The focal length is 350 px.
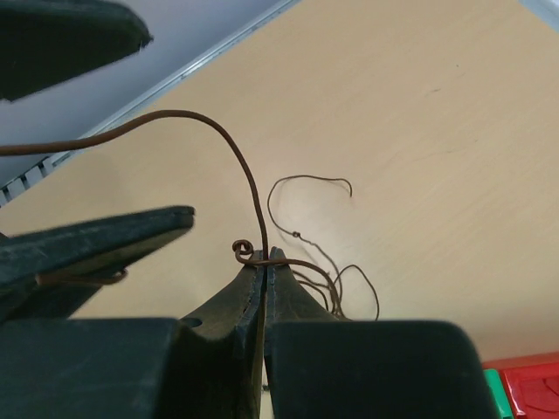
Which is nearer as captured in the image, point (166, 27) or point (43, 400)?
point (43, 400)

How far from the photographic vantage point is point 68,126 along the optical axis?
0.480 metres

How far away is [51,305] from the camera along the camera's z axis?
0.107 meters

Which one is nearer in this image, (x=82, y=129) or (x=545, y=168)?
(x=545, y=168)

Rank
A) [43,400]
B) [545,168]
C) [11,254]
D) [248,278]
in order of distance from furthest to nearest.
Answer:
[545,168] > [248,278] > [11,254] > [43,400]

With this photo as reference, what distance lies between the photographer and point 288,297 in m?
0.092

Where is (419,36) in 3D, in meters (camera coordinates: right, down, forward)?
(0.173, -0.220, 0.427)

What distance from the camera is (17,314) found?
10.2 centimetres

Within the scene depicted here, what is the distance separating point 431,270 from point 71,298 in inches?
13.17

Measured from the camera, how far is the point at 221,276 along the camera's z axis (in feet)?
1.272

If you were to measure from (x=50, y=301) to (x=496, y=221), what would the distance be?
39.0 cm

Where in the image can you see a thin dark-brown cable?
(246, 171)

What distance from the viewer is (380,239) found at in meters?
0.372

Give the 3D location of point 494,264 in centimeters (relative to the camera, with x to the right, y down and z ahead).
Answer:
(21.8, 5.3, 34.9)

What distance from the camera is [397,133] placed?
39.9cm

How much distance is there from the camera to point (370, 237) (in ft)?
1.226

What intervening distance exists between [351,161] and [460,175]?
0.391 ft
